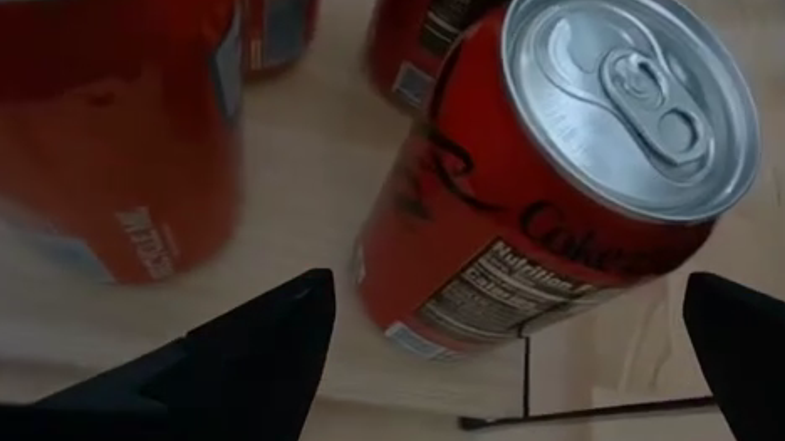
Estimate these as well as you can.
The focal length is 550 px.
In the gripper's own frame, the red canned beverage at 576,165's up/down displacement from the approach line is 0.031 m up.
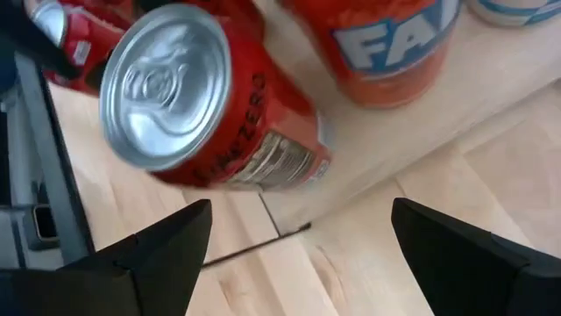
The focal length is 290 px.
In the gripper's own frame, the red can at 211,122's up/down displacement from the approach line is 0.038 m up.
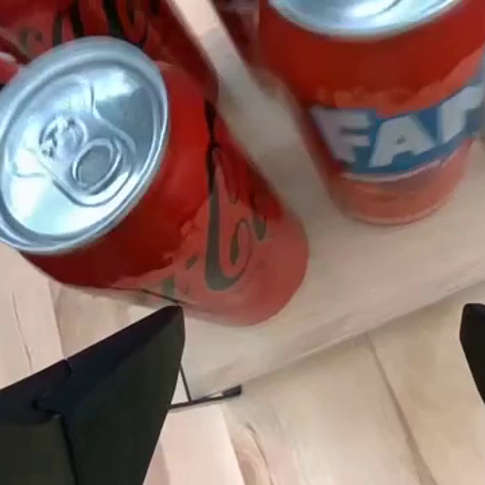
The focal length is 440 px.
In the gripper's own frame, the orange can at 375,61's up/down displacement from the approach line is 0.060 m up.
